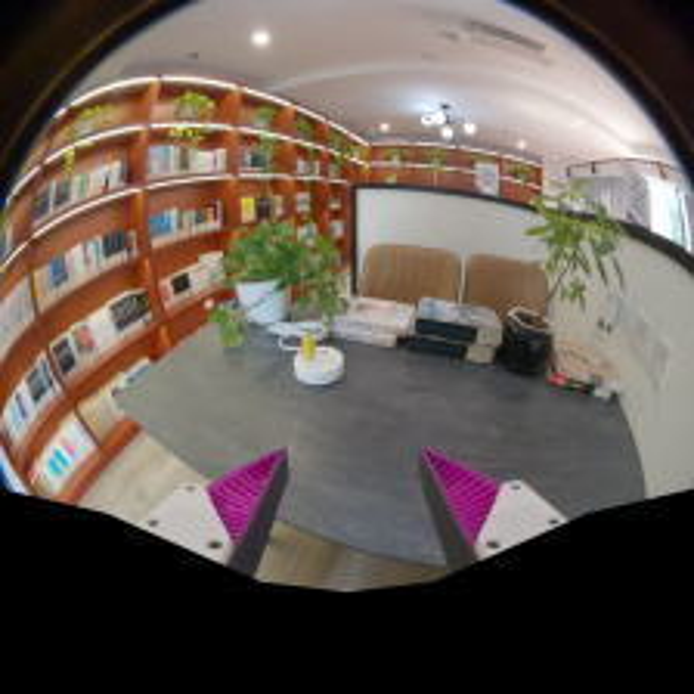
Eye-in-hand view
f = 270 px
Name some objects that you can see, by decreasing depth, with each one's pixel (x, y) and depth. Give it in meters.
green plant: [395, 156], 3.933 m
green plant: [435, 159], 3.717 m
green plant: [522, 171], 3.120 m
green plant: [305, 128], 2.193 m
brown leather chair: [404, 274], 1.075 m
brown leather chair: [497, 283], 1.021 m
white plant pot: [267, 305], 0.723 m
book: [367, 314], 0.675 m
book: [419, 342], 0.603 m
green plant: [274, 249], 0.601 m
book: [463, 323], 0.553 m
yellow object: [308, 345], 0.529 m
white round device: [326, 367], 0.511 m
black plant pot: [525, 348], 0.498 m

